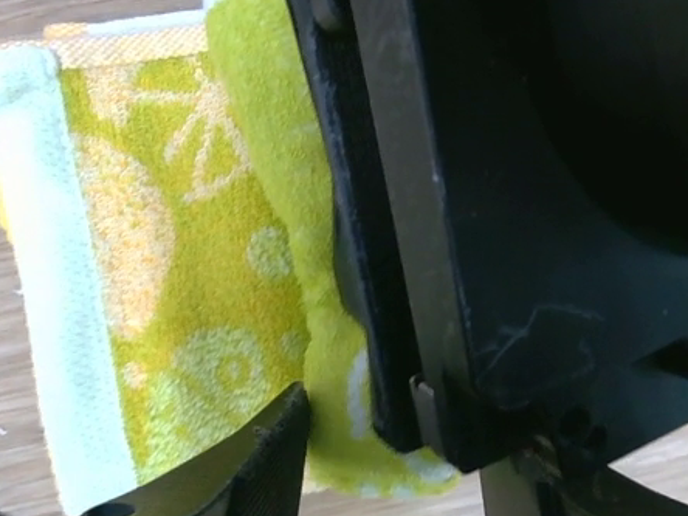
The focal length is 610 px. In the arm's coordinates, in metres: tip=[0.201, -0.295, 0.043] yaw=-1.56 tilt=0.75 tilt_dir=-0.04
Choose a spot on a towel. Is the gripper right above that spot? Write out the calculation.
Towel: at (163, 186)
Going straight down, the gripper lands at: (392, 376)
Gap right in the image ≈ -0.059 m
Gap up in the image ≈ 0.053 m
Image right, in the arm's axes = (cos(yaw), sin(yaw)) = (cos(-1.56), sin(-1.56)) = (0.011, -1.000)
Image up, in the arm's axes = (-sin(yaw), cos(yaw)) = (1.000, 0.011)
Move = gap right × image right + gap up × image up = -0.059 × (0.011, -1.000) + 0.053 × (1.000, 0.011) = (0.052, 0.060) m
Goal = tip + move = (0.201, -0.295) + (0.052, 0.060) = (0.253, -0.235) m
Distance to move = √(0.052² + 0.060²) = 0.079 m
Lined up (within 0.02 m)? 0.079 ≥ 0.02, so no
